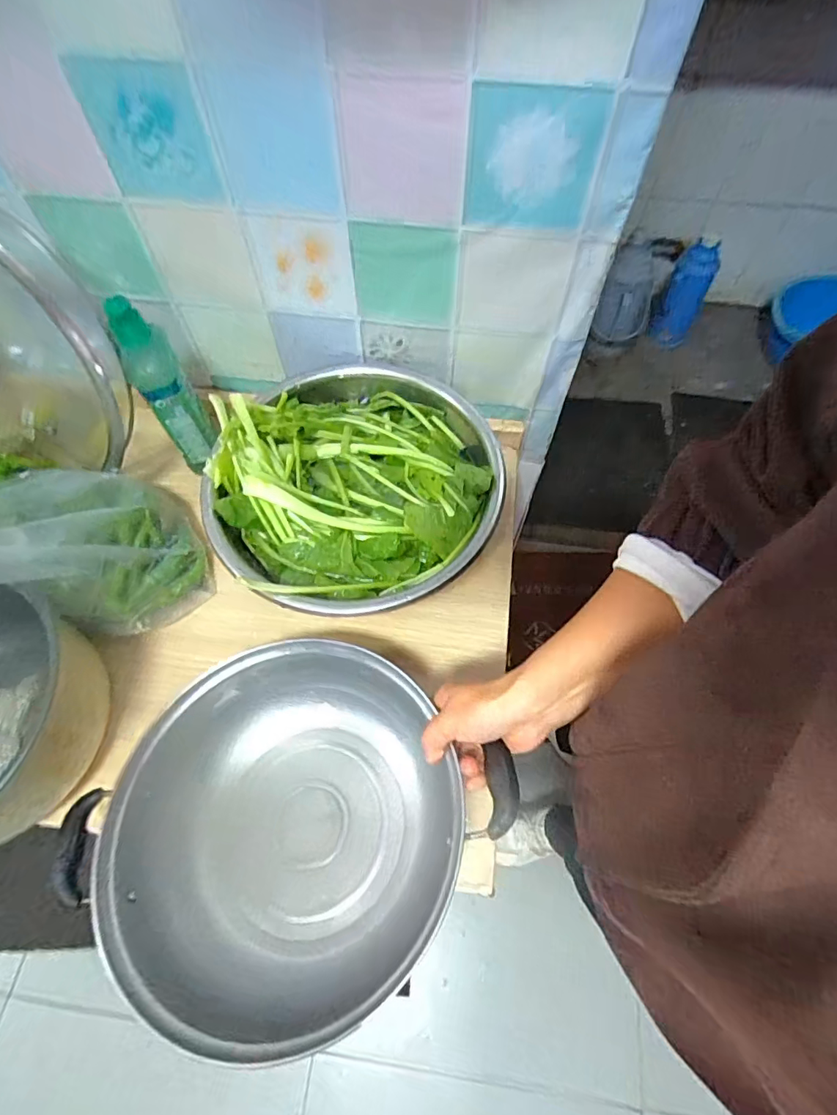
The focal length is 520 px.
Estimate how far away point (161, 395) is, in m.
0.514
